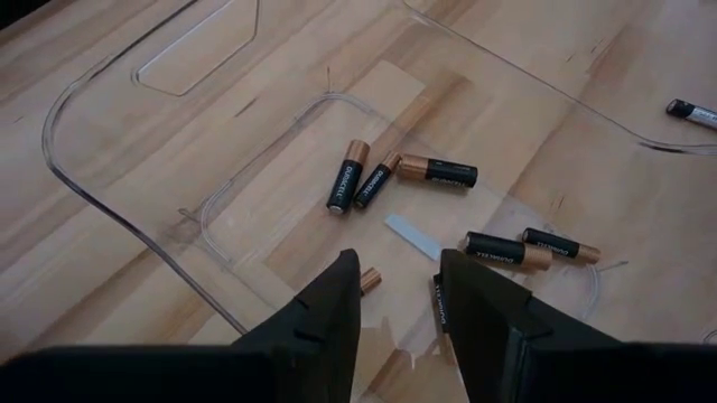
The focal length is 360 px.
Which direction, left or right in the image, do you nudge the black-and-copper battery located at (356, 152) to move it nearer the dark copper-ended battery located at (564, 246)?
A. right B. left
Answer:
A. right
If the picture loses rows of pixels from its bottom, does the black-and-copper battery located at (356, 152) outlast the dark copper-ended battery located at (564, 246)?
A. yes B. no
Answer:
A. yes
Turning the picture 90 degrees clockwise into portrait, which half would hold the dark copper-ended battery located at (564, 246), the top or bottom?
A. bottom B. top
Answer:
A. bottom
